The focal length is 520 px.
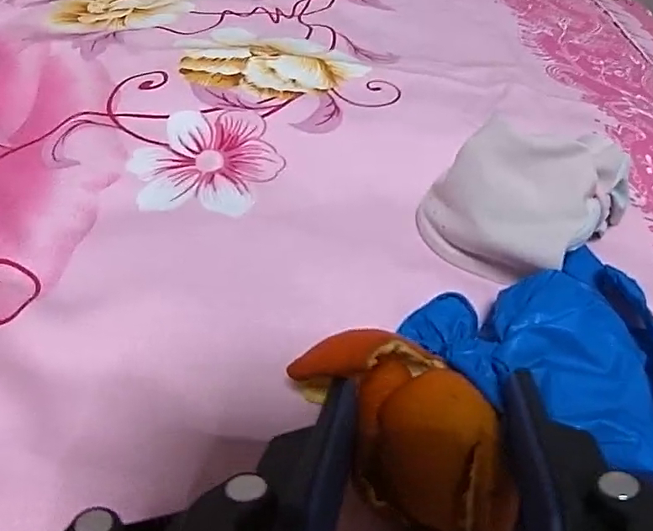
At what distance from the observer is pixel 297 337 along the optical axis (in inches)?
6.05

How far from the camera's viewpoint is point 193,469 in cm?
12.2

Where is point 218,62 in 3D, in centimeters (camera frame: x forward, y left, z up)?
(24.7, 5.9, 10.2)

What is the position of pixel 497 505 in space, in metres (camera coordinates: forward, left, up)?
(0.097, -0.035, -0.052)

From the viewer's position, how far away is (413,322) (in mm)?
150

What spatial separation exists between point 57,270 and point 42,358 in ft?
0.116

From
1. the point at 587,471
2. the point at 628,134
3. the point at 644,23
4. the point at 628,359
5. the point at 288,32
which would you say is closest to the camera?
the point at 587,471

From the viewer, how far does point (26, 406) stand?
0.410 ft

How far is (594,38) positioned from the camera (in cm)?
36.8

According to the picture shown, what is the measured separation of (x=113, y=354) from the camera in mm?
143

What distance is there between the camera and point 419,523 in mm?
102

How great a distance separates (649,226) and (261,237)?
0.565ft

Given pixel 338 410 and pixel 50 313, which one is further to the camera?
pixel 50 313

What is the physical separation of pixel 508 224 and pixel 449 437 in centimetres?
8.5

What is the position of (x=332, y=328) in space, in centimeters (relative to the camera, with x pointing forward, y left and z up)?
(15.7, -0.2, -1.9)

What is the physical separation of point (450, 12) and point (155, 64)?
0.227 m

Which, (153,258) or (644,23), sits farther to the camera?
(644,23)

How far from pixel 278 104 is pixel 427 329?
0.440ft

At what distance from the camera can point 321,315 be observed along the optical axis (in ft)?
0.525

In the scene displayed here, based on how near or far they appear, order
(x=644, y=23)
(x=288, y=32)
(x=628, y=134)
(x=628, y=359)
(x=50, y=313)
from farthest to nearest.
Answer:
(x=644, y=23) → (x=288, y=32) → (x=628, y=134) → (x=50, y=313) → (x=628, y=359)

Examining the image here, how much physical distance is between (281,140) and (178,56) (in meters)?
0.089

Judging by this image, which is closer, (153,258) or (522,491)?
(522,491)

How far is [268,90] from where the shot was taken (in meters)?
0.235
